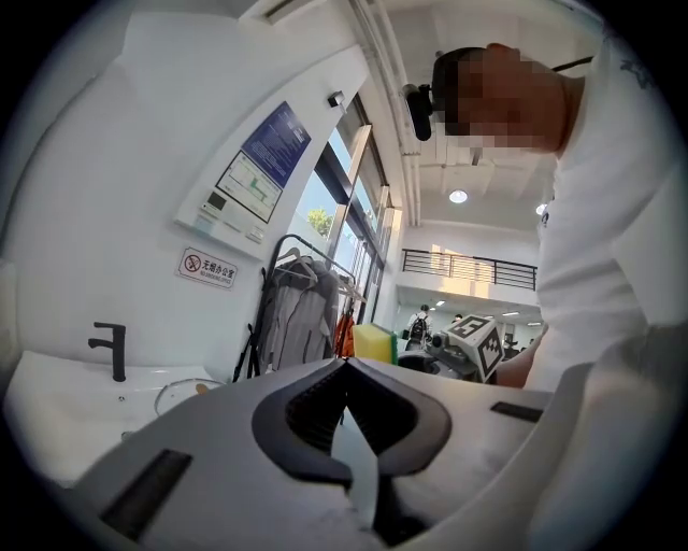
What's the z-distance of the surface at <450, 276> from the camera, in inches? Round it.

roughly 183 in

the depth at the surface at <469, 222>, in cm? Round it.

roughly 458 cm

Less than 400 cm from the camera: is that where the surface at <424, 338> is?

yes

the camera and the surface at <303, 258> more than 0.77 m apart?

yes

